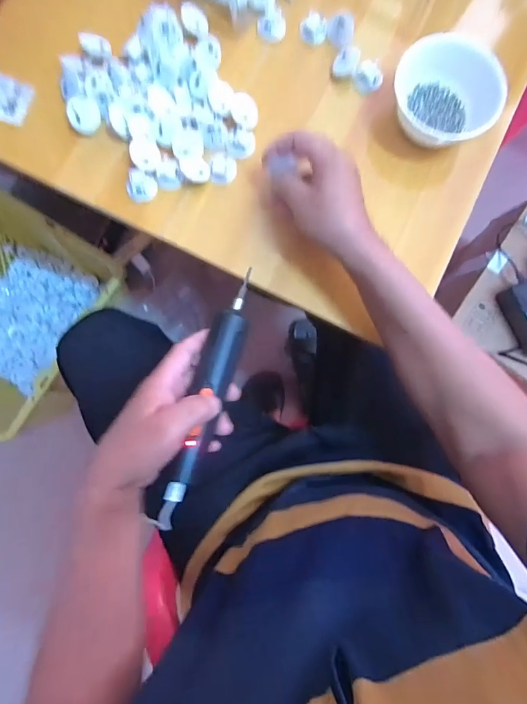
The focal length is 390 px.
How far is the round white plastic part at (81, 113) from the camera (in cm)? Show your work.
Edges: (83, 96), (83, 136)
True span ≈ 4.3 cm
Apparent span = 136 - 96 = 40 px
Distance = focal length · true span / apparent span = 390 · 4.3 / 40 = 41.9 cm
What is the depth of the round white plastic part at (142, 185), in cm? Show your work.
Edges: (139, 169), (139, 203)
True span ≈ 3.6 cm
Apparent span = 203 - 169 = 34 px
Distance = focal length · true span / apparent span = 390 · 3.6 / 34 = 41.3 cm
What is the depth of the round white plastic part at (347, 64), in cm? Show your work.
Edges: (354, 45), (338, 80)
True span ≈ 4.3 cm
Apparent span = √((354 - 338)² + (80 - 45)²) = 38 px
Distance = focal length · true span / apparent span = 390 · 4.3 / 38 = 44.1 cm
